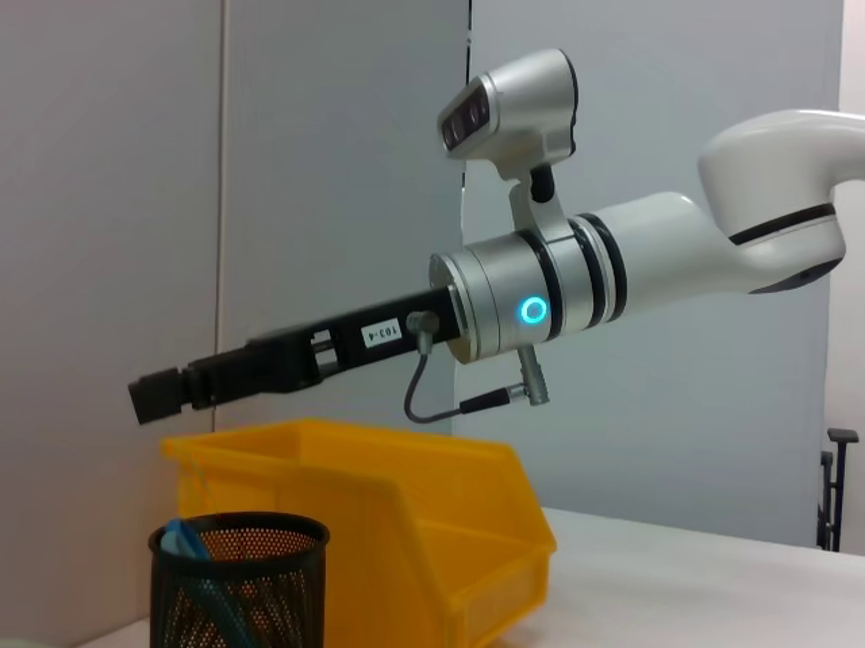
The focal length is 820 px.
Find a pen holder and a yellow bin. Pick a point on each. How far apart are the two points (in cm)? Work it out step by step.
Pen holder: pixel (237, 582), depth ≈ 35.4 cm
Yellow bin: pixel (407, 513), depth ≈ 43.6 cm
Difference across the image ≈ 7.2 cm
Depth difference = 43.6 - 35.4 = 8.2 cm
Distance = √(difference across the image² + depth difference²) = √(7.2² + 8.2²) = 10.9 cm
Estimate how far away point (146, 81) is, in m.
0.538
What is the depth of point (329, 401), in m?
0.735
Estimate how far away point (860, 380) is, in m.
2.290
